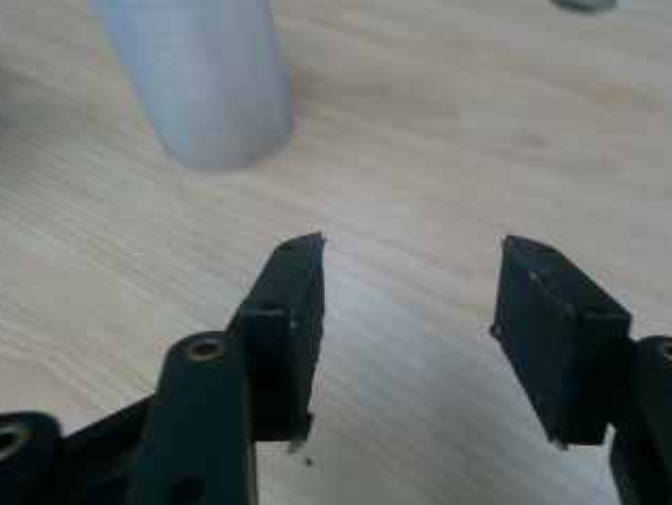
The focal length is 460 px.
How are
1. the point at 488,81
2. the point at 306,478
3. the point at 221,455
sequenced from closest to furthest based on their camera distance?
the point at 221,455, the point at 306,478, the point at 488,81

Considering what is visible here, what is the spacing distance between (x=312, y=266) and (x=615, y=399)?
0.190ft

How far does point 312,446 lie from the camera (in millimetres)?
157

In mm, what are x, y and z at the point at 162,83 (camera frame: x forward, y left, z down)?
(199, 73, -71)

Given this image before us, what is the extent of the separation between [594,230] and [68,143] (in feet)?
0.89

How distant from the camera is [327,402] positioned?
0.17 metres

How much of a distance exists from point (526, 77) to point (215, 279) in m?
0.21

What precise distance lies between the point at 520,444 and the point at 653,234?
0.12 metres

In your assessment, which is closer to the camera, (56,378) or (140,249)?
(56,378)

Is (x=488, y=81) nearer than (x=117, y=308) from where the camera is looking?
No

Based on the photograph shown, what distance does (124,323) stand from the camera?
0.622ft

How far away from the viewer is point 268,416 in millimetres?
79

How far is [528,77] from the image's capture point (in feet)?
0.88

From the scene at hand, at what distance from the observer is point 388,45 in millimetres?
294

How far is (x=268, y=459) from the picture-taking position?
0.509ft

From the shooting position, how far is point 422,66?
0.28m

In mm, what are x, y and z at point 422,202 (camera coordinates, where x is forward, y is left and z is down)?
(216, -41, -24)

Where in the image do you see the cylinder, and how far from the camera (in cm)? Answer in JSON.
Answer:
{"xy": [200, 79], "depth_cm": 19.6}
